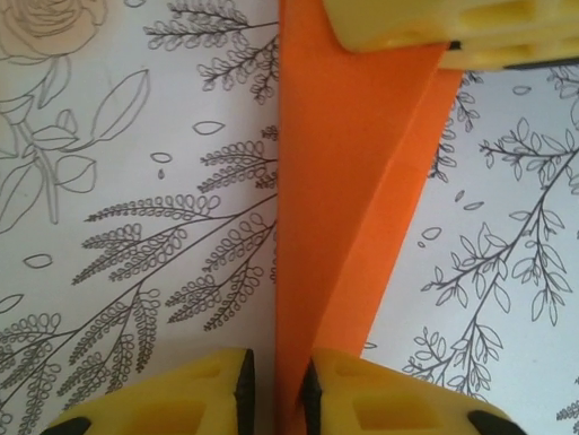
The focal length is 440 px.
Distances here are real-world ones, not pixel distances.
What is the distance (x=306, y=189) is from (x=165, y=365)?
0.159ft

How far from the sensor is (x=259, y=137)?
0.348ft

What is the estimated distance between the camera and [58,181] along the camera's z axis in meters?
0.095

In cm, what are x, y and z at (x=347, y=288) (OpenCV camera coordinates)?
(1.3, 1.6, 9.8)

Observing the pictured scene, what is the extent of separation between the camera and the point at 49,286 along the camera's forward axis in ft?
0.301

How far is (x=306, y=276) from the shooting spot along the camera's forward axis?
87mm

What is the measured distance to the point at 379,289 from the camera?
0.104m

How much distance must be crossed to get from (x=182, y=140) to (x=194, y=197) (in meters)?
0.014

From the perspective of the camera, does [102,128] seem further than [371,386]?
Yes

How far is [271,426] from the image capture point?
9.6 cm

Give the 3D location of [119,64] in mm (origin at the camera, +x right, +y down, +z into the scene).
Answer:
(-41, -36, 102)

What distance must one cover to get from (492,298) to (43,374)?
0.104 m

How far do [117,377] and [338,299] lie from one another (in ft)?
0.163

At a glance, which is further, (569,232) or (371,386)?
(569,232)

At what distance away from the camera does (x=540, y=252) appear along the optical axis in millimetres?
116

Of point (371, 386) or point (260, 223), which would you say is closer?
point (371, 386)

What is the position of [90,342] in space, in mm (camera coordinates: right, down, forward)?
(-42, 27, 92)

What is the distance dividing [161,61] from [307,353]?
7.5 cm

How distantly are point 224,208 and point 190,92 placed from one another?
30mm

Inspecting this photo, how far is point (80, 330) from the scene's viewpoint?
0.092 meters

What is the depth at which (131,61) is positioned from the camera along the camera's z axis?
0.103m
